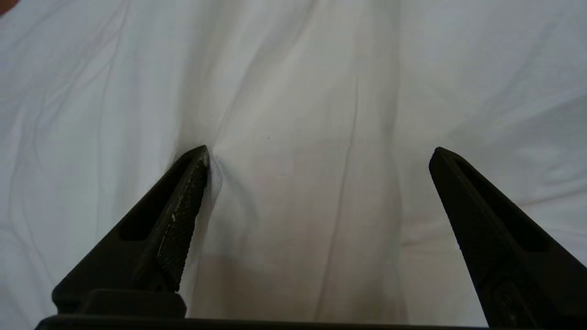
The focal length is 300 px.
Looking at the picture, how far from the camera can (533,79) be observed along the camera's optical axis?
0.153m

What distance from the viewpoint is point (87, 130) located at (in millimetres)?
125

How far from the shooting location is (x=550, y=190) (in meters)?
0.163

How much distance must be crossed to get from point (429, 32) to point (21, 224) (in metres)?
0.215

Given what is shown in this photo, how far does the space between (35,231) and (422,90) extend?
193 millimetres

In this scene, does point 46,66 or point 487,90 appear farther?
point 46,66

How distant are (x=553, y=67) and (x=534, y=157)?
46mm

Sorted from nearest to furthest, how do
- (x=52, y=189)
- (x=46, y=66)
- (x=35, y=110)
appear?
1. (x=52, y=189)
2. (x=35, y=110)
3. (x=46, y=66)

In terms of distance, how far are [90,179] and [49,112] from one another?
0.153ft

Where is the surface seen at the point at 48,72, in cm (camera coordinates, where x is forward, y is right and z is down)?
(19.3, -15.9, -6.3)

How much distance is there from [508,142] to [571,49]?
0.052m

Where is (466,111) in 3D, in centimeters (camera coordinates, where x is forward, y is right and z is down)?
(16.0, 9.3, -3.1)

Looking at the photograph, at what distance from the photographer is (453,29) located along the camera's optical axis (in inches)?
6.40

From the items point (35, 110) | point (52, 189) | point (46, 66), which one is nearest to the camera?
point (52, 189)

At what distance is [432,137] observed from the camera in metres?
0.163

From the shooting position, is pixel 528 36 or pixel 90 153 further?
pixel 528 36

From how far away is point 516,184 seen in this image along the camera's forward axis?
16.4cm

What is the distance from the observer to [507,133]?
0.159 meters

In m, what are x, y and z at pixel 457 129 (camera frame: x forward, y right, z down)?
(0.162, 0.089, -0.021)

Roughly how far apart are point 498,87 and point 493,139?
1.07 inches

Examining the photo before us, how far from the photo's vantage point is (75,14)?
200mm

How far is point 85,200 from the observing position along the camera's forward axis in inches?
4.66
